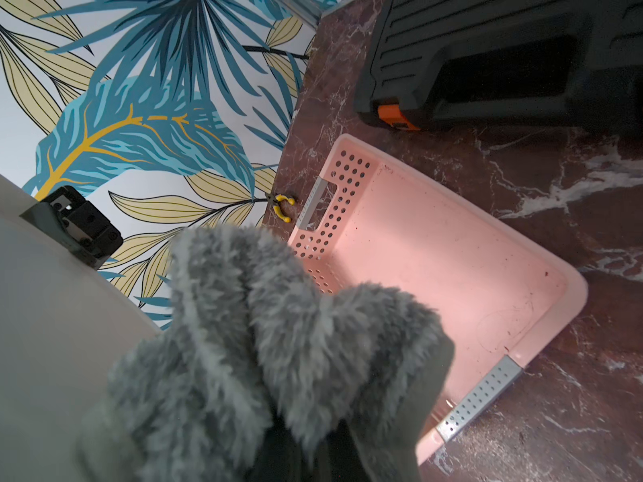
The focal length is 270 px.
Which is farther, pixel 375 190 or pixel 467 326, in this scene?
pixel 375 190

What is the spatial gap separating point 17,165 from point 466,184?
0.751 m

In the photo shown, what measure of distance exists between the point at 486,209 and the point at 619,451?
194mm

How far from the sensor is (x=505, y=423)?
25.4 centimetres

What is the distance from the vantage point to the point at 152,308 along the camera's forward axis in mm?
692

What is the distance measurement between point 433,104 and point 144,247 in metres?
0.667

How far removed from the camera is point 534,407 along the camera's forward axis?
242 millimetres

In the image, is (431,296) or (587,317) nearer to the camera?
(587,317)

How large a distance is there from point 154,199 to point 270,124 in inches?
13.47

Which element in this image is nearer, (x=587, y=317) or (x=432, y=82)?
(x=587, y=317)

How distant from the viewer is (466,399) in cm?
20.4

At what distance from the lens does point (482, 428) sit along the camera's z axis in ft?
0.874

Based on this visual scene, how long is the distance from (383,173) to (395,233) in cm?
9.1

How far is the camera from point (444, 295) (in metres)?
0.312

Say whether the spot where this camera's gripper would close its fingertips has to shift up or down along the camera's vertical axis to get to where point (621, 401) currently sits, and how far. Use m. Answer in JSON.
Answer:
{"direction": "down", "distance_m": 0.057}

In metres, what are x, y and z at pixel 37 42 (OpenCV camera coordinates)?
(-0.498, -0.325, 0.440)

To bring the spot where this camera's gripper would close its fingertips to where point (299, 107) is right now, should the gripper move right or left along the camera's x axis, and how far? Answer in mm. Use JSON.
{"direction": "left", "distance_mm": 50}

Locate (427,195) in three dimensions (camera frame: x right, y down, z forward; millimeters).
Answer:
(132, -54, 348)

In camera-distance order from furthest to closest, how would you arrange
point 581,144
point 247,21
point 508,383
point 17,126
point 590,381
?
1. point 247,21
2. point 17,126
3. point 581,144
4. point 590,381
5. point 508,383

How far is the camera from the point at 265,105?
0.696m

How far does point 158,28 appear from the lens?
0.528 meters

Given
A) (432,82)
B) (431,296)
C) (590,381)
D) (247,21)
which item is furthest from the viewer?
(247,21)

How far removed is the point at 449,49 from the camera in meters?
0.270

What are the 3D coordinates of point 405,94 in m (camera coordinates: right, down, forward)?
(0.091, -0.150, 0.301)

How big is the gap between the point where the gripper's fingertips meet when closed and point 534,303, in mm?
244

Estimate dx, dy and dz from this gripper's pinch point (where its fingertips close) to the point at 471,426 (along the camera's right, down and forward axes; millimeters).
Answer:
(149, 118, 178)

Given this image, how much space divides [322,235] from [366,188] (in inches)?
3.92
